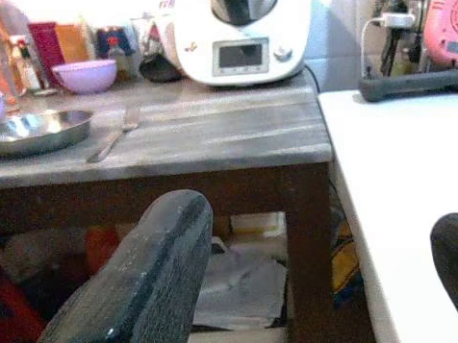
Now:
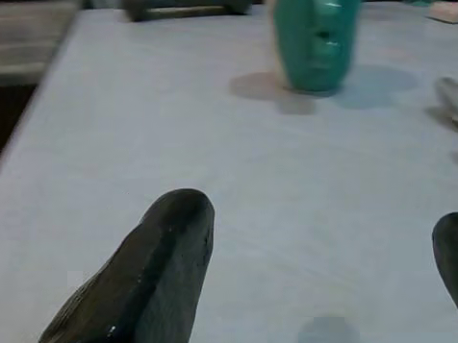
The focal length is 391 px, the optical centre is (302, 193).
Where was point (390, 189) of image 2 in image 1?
out of view
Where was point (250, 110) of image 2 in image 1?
out of view
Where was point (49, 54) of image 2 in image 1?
[324, 135]
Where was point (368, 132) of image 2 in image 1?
out of view
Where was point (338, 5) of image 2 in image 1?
out of view
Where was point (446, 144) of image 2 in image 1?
out of view
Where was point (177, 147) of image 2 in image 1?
out of view
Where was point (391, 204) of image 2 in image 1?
out of view
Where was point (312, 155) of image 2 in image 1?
out of view
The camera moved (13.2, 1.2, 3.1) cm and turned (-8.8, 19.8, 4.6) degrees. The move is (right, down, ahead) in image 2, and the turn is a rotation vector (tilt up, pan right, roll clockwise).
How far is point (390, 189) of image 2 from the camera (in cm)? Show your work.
Same point in image 1: out of view, so can't triangulate
Depth ≈ 22.4 cm
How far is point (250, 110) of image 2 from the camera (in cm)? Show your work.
Same point in image 1: out of view, so can't triangulate
Depth ≈ 31.2 cm
